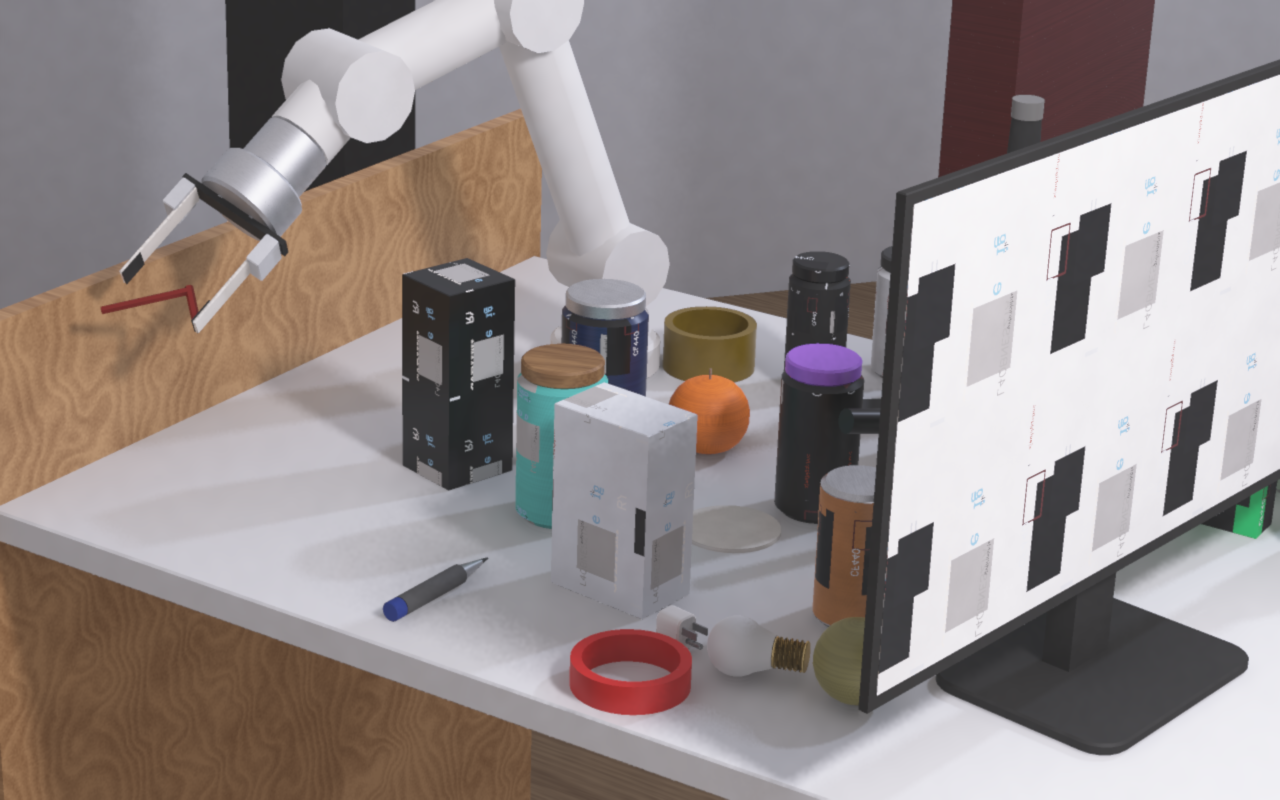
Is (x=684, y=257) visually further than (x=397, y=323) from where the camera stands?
Yes

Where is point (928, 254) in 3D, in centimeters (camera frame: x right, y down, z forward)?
(18.7, -9.4, 168.6)

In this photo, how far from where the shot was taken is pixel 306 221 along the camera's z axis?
253.4cm

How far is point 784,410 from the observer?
2.253m

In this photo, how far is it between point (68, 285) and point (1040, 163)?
3.090ft

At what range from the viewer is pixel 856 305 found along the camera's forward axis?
538.8 centimetres

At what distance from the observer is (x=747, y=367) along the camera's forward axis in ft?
8.469

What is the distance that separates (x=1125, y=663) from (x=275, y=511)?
0.743m

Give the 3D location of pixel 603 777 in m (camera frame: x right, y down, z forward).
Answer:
(-0.051, 0.525, 3.614)

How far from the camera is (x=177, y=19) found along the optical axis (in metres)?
4.794

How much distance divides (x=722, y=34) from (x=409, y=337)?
9.789ft

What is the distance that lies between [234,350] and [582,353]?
420mm

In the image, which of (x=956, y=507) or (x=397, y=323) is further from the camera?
(x=397, y=323)

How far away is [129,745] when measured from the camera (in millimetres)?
2489

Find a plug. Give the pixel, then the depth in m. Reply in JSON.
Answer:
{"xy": [680, 626], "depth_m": 2.038}

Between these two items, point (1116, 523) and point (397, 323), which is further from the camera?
point (397, 323)

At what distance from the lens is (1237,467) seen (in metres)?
2.117

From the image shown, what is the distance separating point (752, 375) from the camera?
2.594 m
